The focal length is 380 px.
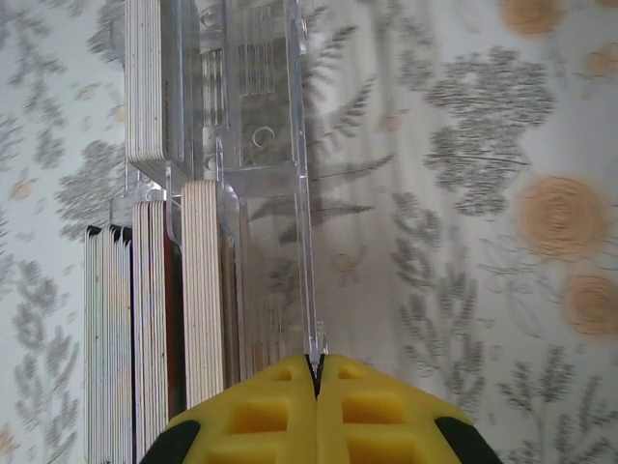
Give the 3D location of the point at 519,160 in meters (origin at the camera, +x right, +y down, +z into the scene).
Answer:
(0.100, -0.034, 0.180)

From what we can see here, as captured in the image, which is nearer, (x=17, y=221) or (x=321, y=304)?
(x=321, y=304)

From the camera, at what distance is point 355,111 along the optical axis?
19.1cm

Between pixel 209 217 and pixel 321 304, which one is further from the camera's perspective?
pixel 321 304

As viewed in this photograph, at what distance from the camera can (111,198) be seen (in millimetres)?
199

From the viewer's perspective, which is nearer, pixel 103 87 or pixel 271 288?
pixel 271 288

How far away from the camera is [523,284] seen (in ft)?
0.571

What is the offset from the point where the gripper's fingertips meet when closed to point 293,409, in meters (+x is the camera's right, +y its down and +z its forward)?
(-0.005, -0.004, -0.027)

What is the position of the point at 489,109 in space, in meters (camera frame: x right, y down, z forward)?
(0.087, -0.060, 0.184)

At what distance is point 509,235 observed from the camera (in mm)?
177

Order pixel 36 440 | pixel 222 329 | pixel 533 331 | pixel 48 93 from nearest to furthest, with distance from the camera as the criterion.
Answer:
1. pixel 222 329
2. pixel 533 331
3. pixel 36 440
4. pixel 48 93

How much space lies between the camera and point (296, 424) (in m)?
0.061

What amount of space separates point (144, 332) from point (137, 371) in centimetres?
1.1

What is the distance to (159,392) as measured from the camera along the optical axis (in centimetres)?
10.1

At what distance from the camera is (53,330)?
19.7 centimetres

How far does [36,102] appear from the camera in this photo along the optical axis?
0.212m

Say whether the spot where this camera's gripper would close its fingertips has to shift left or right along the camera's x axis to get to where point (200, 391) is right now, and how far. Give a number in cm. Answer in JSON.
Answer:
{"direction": "left", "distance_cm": 3.1}

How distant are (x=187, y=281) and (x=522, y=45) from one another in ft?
0.634

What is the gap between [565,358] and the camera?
16.9 centimetres

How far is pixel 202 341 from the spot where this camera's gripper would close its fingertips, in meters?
0.032

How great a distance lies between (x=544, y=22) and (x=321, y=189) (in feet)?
0.455

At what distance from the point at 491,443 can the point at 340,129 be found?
0.163 meters

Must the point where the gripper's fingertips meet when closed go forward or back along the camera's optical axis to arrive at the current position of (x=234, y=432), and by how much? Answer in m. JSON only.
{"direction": "back", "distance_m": 0.030}

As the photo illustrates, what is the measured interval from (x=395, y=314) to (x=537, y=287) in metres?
0.066

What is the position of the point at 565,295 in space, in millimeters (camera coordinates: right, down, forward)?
(117, 29, 172)

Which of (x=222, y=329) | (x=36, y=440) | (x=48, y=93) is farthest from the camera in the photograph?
(x=48, y=93)

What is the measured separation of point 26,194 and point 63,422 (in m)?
0.123
